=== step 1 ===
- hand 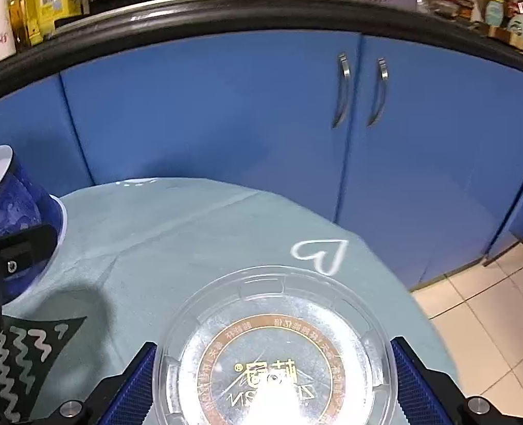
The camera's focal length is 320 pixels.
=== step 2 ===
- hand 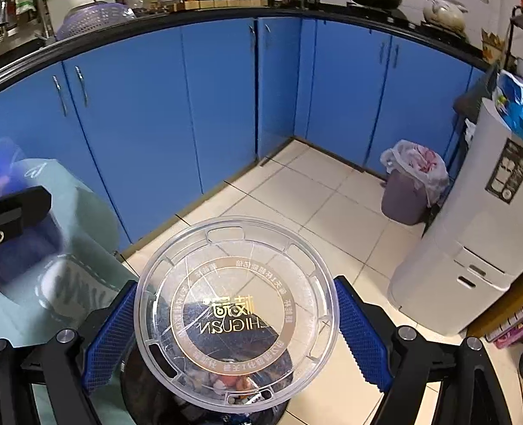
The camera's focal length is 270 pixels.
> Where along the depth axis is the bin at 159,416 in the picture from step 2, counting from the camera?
Around 33.8 cm
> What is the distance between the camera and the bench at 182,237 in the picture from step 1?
Around 27.8 cm
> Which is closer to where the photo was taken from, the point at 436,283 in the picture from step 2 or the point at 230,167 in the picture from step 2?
The point at 436,283 in the picture from step 2
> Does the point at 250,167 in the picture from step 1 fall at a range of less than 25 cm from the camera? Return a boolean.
False
